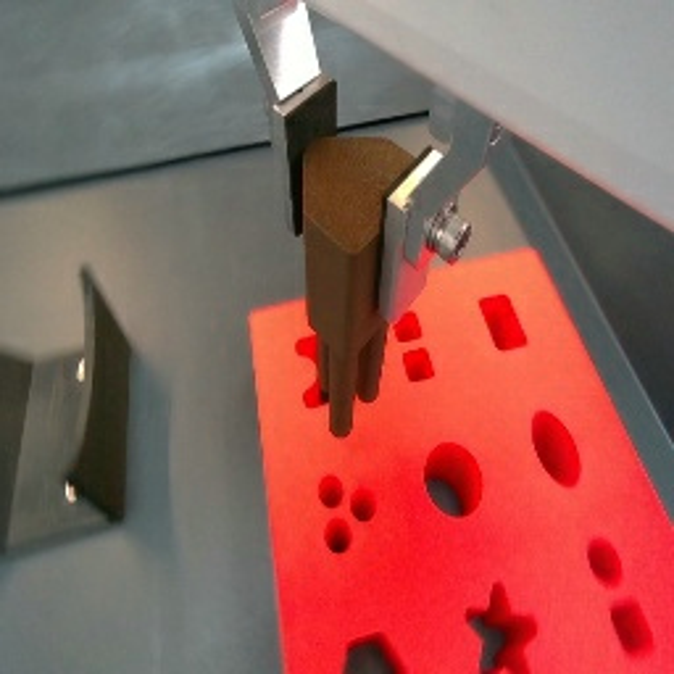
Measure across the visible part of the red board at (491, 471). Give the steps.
Physical size ≈ 22.8 cm
Edges: (269, 494), (636, 457)
Size in the image = sqrt((636 - 269)^2 + (494 - 457)^2) = 369 px
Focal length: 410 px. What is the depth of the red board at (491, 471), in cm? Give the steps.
Depth = focal length * physical size / size in the image = 410 * 22.8 / 369 = 25.3 cm
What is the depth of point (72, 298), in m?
0.38
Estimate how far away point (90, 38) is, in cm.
42.1
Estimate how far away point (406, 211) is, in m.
0.11
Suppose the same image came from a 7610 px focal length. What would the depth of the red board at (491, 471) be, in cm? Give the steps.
Depth = focal length * physical size / size in the image = 7610 * 22.8 / 369 = 470.2 cm
